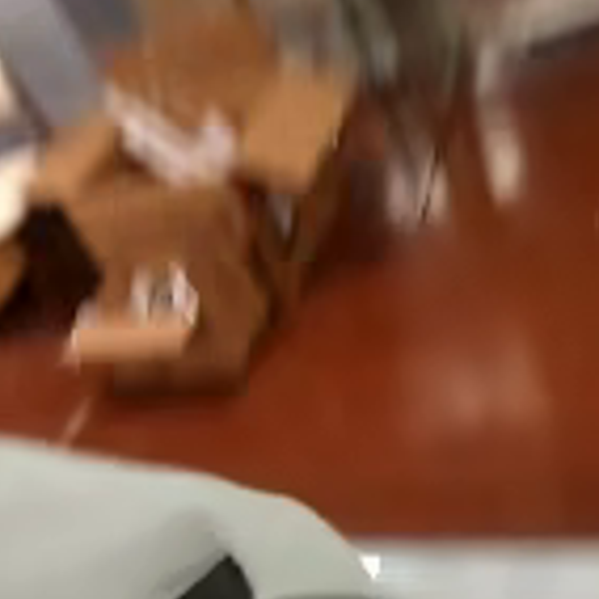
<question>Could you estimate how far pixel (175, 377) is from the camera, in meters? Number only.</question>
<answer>2.08</answer>
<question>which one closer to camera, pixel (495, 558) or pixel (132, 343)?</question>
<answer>pixel (495, 558)</answer>
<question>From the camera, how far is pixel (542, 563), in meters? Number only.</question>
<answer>0.76</answer>
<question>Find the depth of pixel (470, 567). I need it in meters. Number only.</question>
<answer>0.77</answer>
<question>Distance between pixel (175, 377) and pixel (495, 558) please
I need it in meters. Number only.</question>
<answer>1.38</answer>
